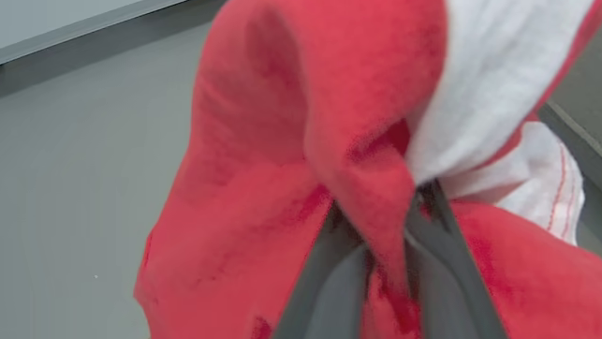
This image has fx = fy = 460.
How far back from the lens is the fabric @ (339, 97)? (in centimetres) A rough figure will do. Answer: approximately 7 centimeters
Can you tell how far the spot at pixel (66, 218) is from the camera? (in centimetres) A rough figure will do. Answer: approximately 55 centimeters
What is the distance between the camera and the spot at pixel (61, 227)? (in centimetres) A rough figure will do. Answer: approximately 55 centimeters
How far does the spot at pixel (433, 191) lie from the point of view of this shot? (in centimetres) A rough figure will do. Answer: approximately 8 centimeters
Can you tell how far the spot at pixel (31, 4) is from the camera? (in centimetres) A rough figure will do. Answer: approximately 58 centimeters
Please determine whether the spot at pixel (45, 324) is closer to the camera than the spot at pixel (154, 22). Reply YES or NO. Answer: YES
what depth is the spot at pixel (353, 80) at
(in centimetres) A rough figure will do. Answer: approximately 6 centimeters
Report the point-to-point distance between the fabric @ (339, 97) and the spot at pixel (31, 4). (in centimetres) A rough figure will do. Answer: approximately 63 centimeters
